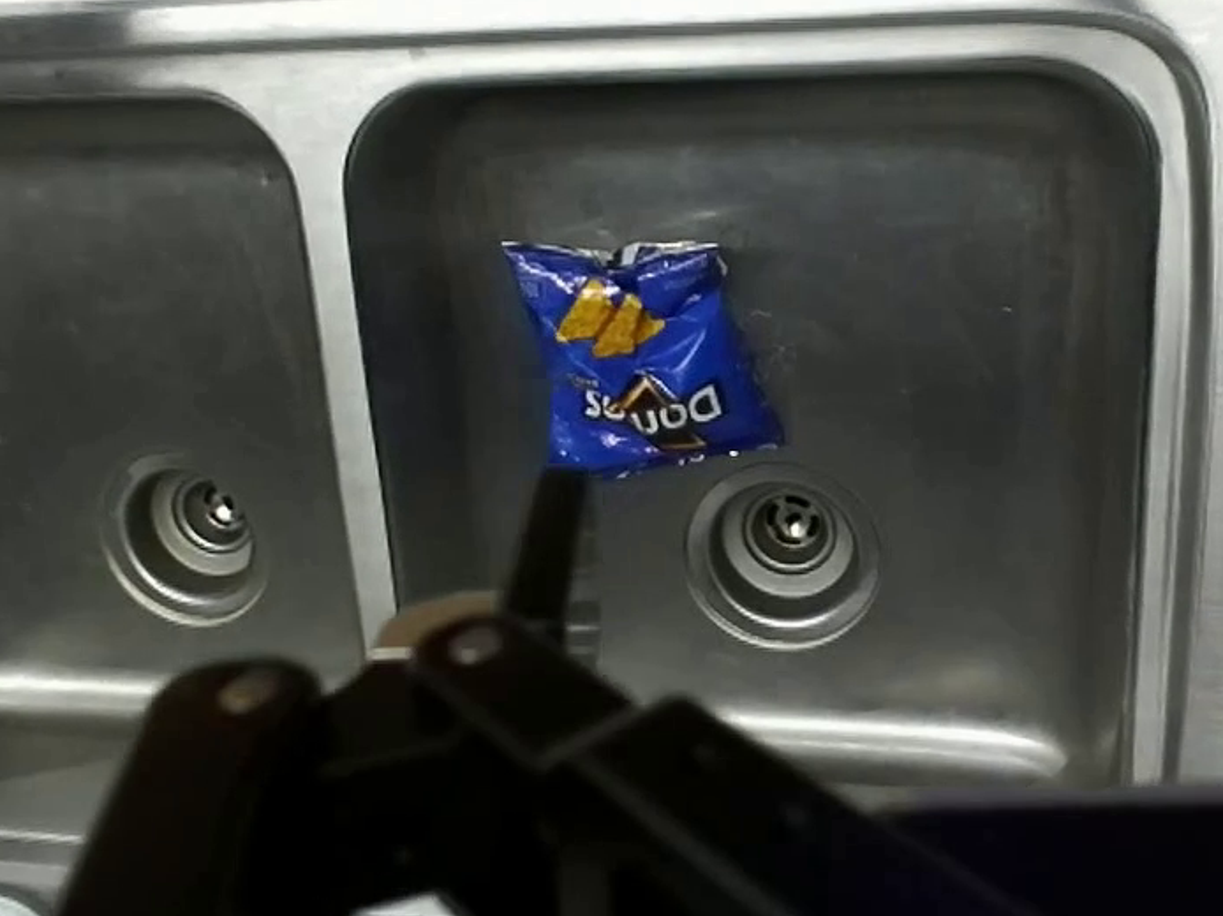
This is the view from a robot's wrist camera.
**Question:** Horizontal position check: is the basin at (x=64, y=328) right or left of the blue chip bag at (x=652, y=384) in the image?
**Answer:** left

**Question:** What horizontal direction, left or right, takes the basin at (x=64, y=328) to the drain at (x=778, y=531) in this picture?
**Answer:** right

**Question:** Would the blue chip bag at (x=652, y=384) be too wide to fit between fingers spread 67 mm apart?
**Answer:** Yes

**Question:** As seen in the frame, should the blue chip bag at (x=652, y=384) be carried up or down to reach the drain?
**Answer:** down

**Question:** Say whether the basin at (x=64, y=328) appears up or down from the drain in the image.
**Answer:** up

